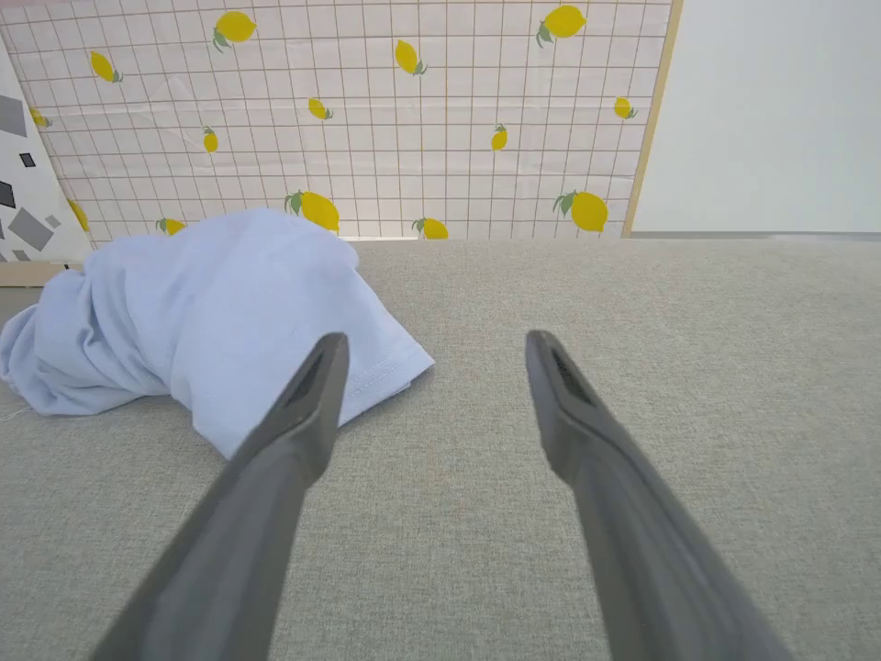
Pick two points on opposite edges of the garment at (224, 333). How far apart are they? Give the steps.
Actual size: about 24.5 cm
Edge pixels: (14, 392), (374, 292)
Apparent size = sqrt((374 - 14)^2 + (392 - 292)^2) = 374 px
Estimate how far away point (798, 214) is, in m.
1.150
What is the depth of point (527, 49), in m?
0.814
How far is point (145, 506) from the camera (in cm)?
22.7
